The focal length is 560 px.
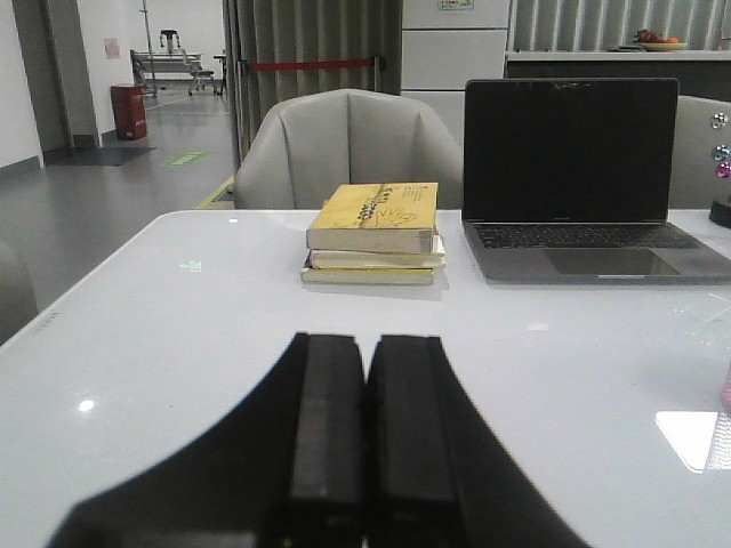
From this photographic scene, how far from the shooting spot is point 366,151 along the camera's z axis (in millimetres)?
1198

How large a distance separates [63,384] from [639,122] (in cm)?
78.2

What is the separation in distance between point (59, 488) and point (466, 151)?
645mm

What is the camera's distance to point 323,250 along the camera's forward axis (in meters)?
0.65

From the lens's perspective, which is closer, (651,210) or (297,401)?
(297,401)

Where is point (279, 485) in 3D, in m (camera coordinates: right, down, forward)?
(-0.011, 0.029, 0.070)

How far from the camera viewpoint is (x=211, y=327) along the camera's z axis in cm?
55.2

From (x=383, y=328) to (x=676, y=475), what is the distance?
0.27 metres

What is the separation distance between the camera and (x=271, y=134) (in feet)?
3.77

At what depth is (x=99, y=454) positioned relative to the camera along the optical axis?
1.261ft

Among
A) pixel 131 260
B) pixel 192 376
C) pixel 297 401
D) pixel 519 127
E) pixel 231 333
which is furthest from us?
pixel 519 127

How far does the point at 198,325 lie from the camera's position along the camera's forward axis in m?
0.55

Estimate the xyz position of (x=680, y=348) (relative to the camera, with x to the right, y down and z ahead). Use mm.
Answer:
(283, 90, 509)

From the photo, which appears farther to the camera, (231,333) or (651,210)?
(651,210)

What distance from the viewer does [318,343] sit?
113 millimetres

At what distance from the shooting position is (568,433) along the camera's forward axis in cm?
40.2

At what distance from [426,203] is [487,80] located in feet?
0.74

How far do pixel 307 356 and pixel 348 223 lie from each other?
0.55m

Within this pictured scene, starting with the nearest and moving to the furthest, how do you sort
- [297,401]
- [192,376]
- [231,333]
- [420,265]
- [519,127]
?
[297,401] < [192,376] < [231,333] < [420,265] < [519,127]

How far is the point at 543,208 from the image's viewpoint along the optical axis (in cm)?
83.5

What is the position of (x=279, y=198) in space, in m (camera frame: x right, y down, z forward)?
(-0.176, -0.102, 1.131)

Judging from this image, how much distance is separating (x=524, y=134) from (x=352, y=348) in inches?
29.98
